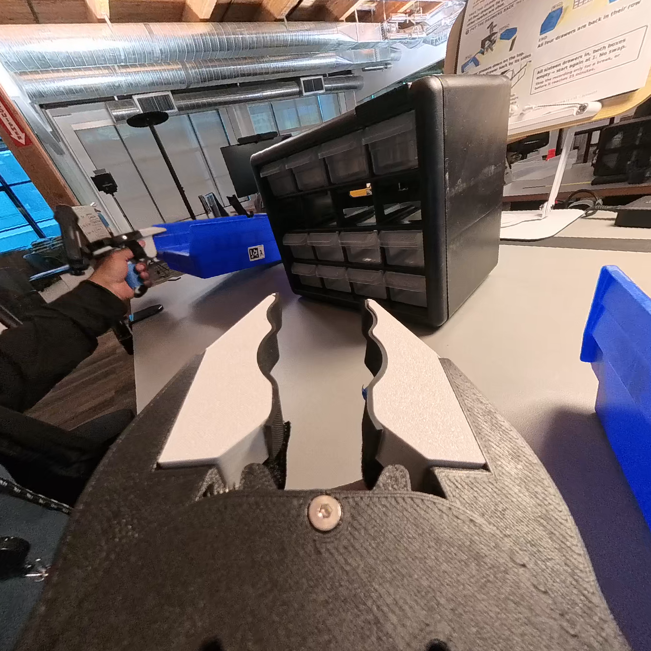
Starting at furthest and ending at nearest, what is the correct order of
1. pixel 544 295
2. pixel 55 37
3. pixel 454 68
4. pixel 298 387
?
pixel 55 37 > pixel 454 68 > pixel 544 295 > pixel 298 387

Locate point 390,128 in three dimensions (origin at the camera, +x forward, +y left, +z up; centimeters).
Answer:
(22.7, -5.4, 16.4)

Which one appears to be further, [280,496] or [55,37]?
[55,37]

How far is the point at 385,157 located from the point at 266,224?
38.1 cm

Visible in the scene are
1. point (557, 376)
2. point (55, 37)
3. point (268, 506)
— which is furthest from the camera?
point (55, 37)

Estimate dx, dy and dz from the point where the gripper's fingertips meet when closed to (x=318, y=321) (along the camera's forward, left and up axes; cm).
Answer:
(22.9, 0.8, -0.9)

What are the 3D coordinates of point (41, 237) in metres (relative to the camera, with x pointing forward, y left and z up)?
(4.820, 5.017, 1.553)

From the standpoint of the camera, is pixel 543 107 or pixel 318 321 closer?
pixel 318 321

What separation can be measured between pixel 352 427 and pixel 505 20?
69.9cm

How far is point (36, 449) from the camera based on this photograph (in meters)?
0.332

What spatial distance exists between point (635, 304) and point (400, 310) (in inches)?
7.94

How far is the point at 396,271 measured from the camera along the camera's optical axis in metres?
0.301

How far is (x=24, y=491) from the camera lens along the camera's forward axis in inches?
9.08

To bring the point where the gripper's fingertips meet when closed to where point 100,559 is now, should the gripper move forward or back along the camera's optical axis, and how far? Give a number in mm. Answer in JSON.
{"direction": "back", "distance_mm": 106}

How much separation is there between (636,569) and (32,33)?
5.446 meters

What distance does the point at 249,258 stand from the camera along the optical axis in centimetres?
57.7

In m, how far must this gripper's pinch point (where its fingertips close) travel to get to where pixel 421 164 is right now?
0.154

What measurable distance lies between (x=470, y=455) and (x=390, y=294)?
0.914ft

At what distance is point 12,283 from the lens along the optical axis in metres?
3.650

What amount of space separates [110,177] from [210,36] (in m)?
2.582

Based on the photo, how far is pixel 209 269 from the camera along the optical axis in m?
0.525

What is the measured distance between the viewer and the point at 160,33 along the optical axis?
3496 millimetres

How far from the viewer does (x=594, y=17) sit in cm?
37.7

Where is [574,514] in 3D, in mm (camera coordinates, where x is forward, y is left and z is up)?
(140, -127, -97)

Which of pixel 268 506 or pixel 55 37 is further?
pixel 55 37

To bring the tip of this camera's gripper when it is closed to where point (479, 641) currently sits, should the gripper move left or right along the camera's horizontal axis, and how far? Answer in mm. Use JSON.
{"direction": "right", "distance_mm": 23}

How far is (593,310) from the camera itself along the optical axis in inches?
6.36
